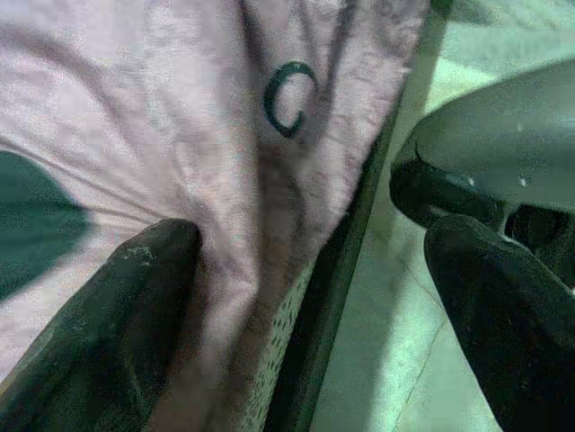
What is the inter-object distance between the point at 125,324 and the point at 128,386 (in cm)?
1.3

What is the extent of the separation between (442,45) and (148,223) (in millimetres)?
719

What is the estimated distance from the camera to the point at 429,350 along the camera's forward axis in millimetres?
500

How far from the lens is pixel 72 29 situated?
0.331 ft

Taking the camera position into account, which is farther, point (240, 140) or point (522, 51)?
point (522, 51)

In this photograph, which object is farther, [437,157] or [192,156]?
[437,157]

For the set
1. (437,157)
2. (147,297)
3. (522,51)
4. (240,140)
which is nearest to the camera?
(147,297)

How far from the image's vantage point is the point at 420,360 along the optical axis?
1.632 feet

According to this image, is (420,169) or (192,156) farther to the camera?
(420,169)

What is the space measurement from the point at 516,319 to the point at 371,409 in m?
0.490

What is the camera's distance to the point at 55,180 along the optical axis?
0.101 m

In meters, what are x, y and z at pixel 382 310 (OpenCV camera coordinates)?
(0.134, 0.139, 0.527)

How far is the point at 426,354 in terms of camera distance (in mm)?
499

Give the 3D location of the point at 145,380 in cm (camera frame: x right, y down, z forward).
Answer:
(-2.7, 3.1, 6.8)

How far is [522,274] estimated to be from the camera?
0.067 m

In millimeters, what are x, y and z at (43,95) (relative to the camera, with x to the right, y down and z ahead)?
(-69, -33, 103)

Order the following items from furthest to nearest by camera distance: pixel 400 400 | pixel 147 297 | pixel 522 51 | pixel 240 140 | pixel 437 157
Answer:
1. pixel 522 51
2. pixel 400 400
3. pixel 437 157
4. pixel 240 140
5. pixel 147 297

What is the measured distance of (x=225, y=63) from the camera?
3.44 inches

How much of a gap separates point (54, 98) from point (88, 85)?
0.011m

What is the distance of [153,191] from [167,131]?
16 mm

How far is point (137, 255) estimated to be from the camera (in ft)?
0.239

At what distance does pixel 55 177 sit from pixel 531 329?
0.382ft

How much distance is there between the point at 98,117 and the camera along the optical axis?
0.099 m
